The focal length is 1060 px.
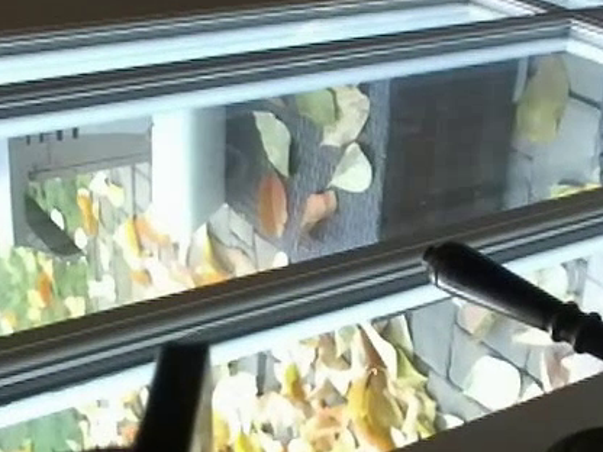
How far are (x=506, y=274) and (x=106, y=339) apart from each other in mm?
204

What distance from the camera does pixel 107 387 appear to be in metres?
0.516

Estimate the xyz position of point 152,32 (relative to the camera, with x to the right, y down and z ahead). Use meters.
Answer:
(-0.146, -0.189, 1.048)

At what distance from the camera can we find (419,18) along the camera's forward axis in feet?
3.953

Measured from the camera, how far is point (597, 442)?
41.6cm

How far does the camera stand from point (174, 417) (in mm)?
133

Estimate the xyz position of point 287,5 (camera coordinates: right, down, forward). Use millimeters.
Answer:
(-15, -237, 1148)

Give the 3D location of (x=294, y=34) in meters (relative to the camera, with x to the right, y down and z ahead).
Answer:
(-0.007, -0.202, 1.127)

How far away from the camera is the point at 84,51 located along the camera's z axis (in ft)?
3.287

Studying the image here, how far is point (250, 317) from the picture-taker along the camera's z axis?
55.4 centimetres

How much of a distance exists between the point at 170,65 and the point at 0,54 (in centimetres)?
15.5

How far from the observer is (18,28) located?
3.350 ft

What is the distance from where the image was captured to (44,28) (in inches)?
40.34

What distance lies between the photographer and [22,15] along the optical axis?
1061 mm
